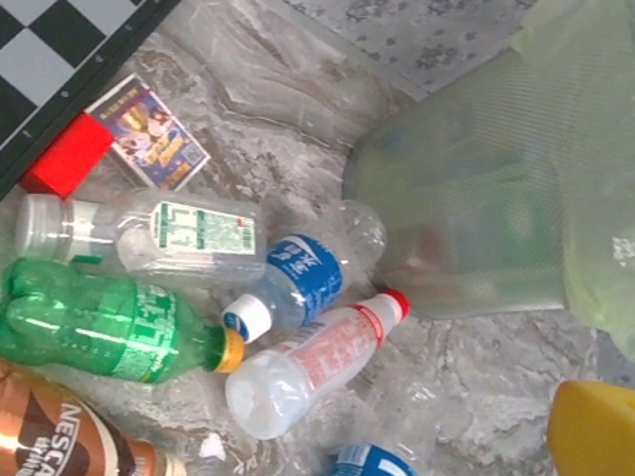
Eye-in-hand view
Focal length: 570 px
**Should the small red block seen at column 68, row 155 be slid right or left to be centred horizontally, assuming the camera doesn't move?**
right

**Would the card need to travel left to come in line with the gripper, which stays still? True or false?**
false

